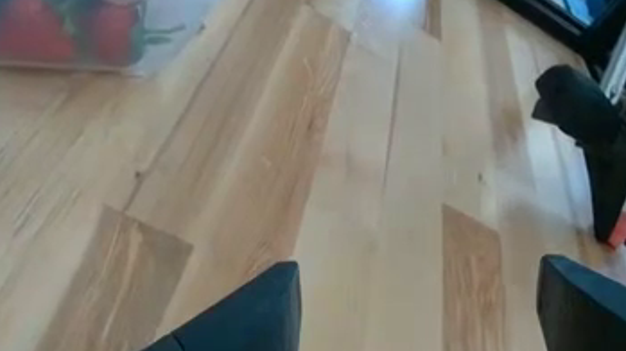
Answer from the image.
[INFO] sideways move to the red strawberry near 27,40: Left 15.2cm.
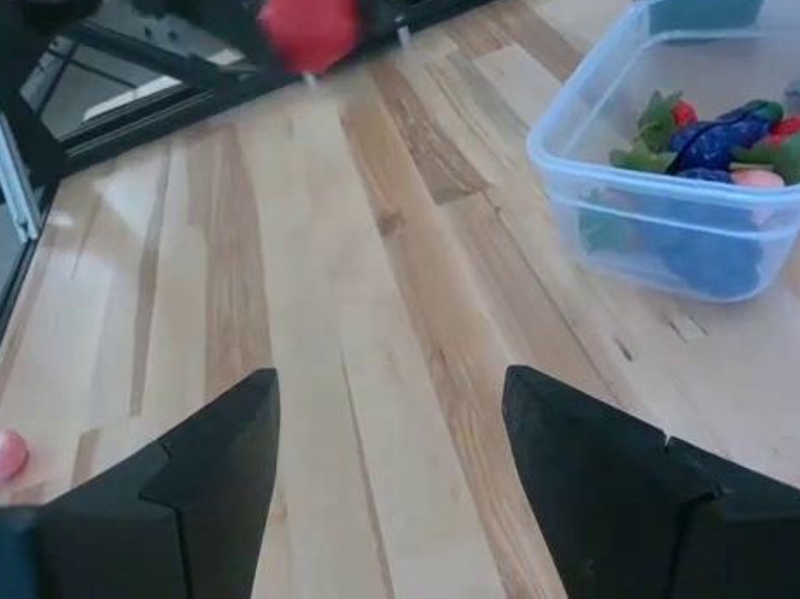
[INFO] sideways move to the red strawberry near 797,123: Right 23.8cm.
